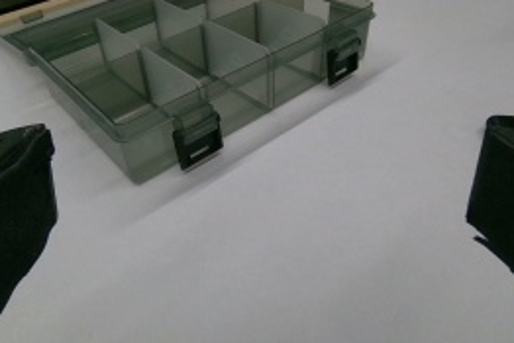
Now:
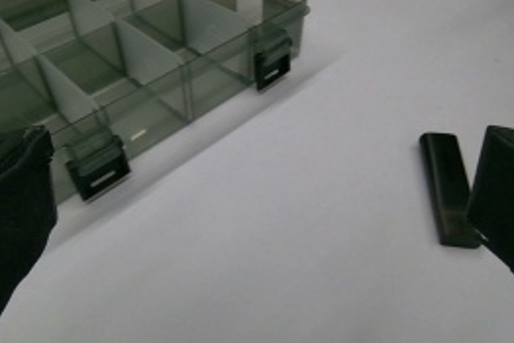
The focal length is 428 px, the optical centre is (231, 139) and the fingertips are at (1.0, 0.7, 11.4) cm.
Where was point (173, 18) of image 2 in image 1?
[250, 25]
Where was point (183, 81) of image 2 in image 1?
[268, 69]
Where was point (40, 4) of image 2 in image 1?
[129, 16]
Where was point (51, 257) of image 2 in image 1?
[148, 221]
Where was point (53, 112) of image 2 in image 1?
[145, 103]
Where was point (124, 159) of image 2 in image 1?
[219, 134]
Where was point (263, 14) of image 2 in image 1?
[330, 21]
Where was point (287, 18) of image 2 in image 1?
[355, 21]
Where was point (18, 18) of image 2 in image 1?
[115, 25]
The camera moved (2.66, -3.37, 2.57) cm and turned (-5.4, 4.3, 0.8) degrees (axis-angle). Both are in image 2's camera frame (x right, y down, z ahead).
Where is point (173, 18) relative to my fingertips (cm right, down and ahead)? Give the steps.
Same point in image 1: (250, 25)
Lens distortion: small
With the camera's turn undone = (250, 25) rotated by (5.4, -4.3, -0.8) degrees = (216, -19)
Parallax in x = 216 - 173 = 43 px
Pixels from centre = 216 - 231 = -15 px
Depth = (focal length * move right - pixels from centre * move ahead) / parallax = (428 * 2.66 - (-15) * 2.57) / 43 = (1138.48 - (-38.55)) / 43 = 1177.03 / 43 = 27.4 cm
Right of the camera = (x - centre x) * depth / focal length = (173 - 231) * 27.4 / 428 = -3.7 cm
Down from the camera = (y - centre y) * depth / focal length = (18 - 139) * 27.4 / 428 = -7.7 cm
From the fingertips = (right, down, depth) - fingertips = (-3.7, -7.7, 27.4) - (1.0, 0.7, 11.4) = (-4.7, -8.4, 16.0) cm
Is that point where the fingertips would close? no
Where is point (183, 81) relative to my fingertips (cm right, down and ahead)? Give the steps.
Same point in image 1: (268, 69)
Lens distortion: small
With the camera's turn undone = (268, 69) rotated by (5.4, -4.3, -0.8) degrees = (235, 27)
Parallax in y = 27 - 81 = -54 px
Pixels from centre = 27 - 139 = -112 px
Depth = (focal length * move down - pixels from centre * move ahead) / parallax = (428 * (-3.37) - (-112) * 2.57) / (-54) = (-1442.36 - (-287.84)) / (-54) = -1154.52 / (-54) = 21.4 cm
Right of the camera = (x - centre x) * depth / focal length = (183 - 231) * 21.4 / 428 = -2.4 cm
Down from the camera = (y - centre y) * depth / focal length = (81 - 139) * 21.4 / 428 = -2.9 cm
From the fingertips = (right, down, depth) - fingertips = (-2.4, -2.9, 21.4) - (1.0, 0.7, 11.4) = (-3.4, -3.6, 10.0) cm
Is that point where the fingertips would close? no
